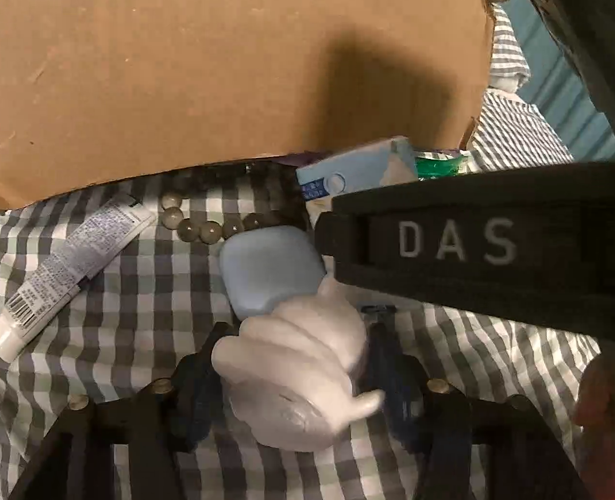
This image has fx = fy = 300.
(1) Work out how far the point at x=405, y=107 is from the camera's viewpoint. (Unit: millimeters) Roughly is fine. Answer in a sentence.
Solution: The point at x=405, y=107 appears at a camera distance of 127 mm.
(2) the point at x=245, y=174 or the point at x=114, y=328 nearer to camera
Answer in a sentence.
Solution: Of the point at x=245, y=174 and the point at x=114, y=328, the shallower in depth is the point at x=114, y=328.
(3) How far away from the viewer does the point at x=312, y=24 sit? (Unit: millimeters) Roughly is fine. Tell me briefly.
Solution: The depth of the point at x=312, y=24 is 88 mm.
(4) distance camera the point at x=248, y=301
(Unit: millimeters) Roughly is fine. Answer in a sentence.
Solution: Along the camera's viewing axis, the point at x=248, y=301 is 123 mm out.
